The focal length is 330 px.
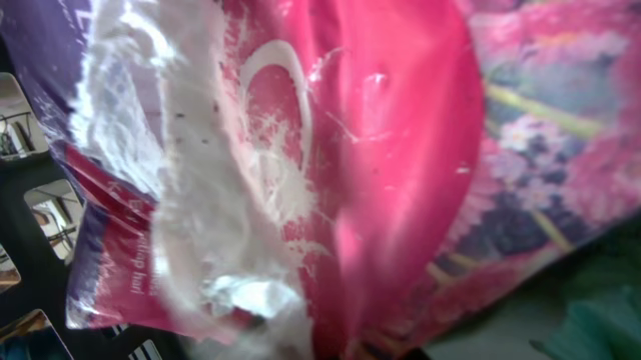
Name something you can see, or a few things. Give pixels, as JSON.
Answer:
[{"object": "pink packet", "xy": [381, 150]}]

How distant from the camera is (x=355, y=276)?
0.07 m

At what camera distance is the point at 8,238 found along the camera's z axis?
0.26m
